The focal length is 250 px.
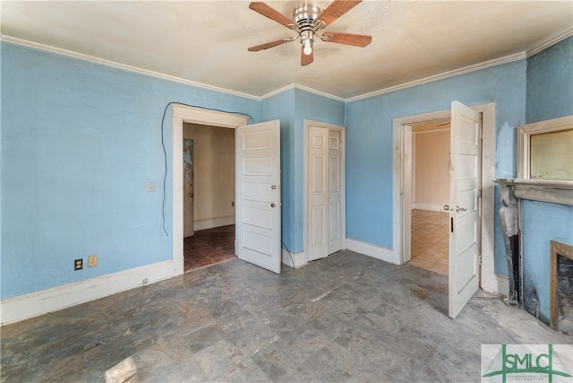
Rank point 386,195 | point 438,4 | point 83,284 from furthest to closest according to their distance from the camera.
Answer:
1. point 386,195
2. point 83,284
3. point 438,4

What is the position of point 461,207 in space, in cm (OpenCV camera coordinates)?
(168, 16, 236)

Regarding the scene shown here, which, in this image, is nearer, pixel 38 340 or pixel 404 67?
pixel 38 340

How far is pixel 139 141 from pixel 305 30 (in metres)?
2.28

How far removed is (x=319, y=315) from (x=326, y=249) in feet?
5.28

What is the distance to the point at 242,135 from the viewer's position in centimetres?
372

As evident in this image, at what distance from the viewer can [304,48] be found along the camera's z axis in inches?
72.8

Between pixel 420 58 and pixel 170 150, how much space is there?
10.2ft

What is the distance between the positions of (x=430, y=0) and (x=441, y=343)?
8.46 feet

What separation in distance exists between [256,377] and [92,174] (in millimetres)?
2577

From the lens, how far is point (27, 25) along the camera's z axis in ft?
6.70

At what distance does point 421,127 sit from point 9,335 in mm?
9265

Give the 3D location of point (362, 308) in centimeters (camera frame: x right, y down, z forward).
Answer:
(76, 117, 246)

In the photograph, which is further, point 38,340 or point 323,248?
point 323,248

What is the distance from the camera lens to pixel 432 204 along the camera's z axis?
8.03 meters

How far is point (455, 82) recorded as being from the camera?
2.97 metres

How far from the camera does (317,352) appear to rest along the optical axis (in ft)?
6.16

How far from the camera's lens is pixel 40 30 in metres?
2.11

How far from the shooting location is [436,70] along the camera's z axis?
293 cm

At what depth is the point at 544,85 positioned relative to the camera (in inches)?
90.4

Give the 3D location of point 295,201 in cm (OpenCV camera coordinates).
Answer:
(14, 14, 355)

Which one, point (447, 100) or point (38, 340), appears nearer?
point (38, 340)

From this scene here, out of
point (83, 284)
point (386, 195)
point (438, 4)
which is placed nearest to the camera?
point (438, 4)
